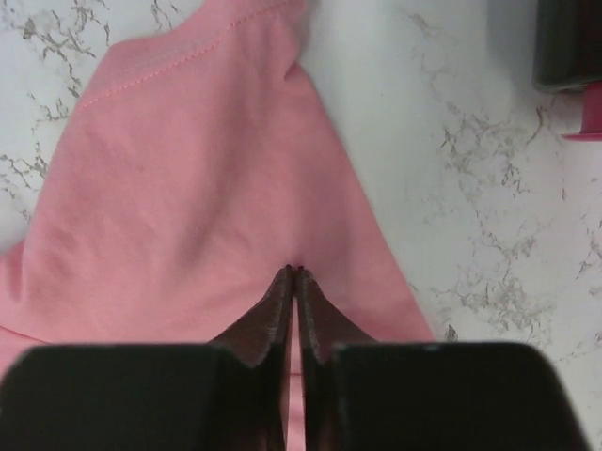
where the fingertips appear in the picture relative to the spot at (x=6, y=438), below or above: above
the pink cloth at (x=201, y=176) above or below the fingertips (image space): above
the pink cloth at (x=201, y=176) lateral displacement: 3.4 cm left
